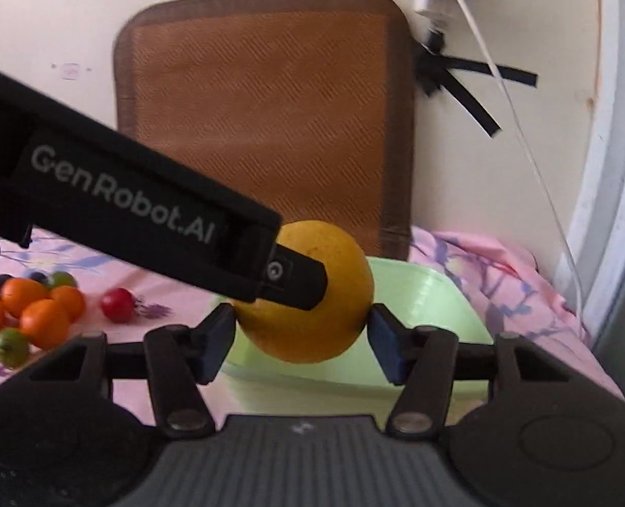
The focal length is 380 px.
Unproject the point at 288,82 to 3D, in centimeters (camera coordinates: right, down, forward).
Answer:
(-2.7, -19.6, 40.5)

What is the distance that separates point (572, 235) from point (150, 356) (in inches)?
21.22

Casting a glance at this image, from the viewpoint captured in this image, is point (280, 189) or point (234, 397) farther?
point (280, 189)

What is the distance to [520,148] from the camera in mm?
421

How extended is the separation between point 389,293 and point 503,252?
0.199 m

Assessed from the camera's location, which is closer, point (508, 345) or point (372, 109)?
point (508, 345)

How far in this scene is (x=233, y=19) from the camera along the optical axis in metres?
0.383

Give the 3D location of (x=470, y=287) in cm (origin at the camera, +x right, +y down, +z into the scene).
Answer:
(16.6, 3.8, 37.9)

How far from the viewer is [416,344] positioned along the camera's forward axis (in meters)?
0.096

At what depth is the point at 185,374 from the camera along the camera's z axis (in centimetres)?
7.3

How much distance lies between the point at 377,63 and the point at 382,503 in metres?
0.425

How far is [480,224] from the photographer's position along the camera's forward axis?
46.0cm

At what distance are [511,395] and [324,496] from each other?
0.133 ft

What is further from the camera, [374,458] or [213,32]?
[213,32]

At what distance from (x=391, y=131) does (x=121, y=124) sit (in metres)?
0.357

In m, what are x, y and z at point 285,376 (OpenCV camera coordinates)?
(-0.012, 0.057, 0.169)

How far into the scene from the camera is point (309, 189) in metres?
0.443

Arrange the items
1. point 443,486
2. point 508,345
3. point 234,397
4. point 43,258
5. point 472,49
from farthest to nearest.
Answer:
1. point 472,49
2. point 43,258
3. point 234,397
4. point 508,345
5. point 443,486

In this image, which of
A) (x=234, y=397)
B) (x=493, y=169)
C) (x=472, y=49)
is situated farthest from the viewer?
(x=493, y=169)

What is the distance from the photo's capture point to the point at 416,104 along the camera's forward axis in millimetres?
414

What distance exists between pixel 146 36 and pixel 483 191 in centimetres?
47.9

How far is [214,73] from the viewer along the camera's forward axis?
0.410m

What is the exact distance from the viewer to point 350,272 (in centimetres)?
14.5
